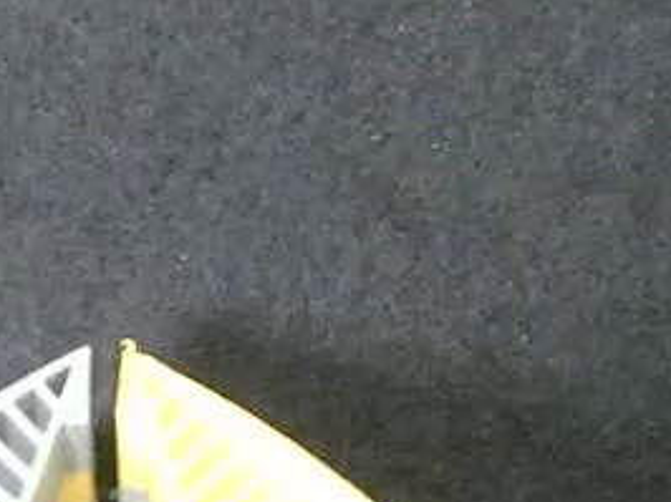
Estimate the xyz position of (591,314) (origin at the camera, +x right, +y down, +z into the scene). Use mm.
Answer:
(29, 7, 140)

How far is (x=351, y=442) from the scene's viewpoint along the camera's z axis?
137 mm

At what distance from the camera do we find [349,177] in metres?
0.137

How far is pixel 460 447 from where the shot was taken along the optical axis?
0.138 meters

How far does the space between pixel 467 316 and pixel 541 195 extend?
1.7cm

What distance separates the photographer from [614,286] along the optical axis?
0.140 m

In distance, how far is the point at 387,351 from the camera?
5.40 inches

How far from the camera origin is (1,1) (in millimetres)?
134

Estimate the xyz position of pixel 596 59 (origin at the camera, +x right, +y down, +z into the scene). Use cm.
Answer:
(3.0, -2.3, 14.1)

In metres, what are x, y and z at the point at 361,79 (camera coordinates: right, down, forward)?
(0.003, -0.020, 0.138)

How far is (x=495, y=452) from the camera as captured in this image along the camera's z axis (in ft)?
0.453

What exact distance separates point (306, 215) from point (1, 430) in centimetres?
4.5

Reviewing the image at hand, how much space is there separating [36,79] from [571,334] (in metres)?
0.070

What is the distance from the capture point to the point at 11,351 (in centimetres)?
13.3

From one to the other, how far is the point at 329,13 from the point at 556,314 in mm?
44

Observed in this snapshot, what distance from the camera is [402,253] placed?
0.138 metres

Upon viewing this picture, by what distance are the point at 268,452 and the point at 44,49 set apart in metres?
0.058

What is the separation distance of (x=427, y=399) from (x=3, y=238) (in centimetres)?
5.3
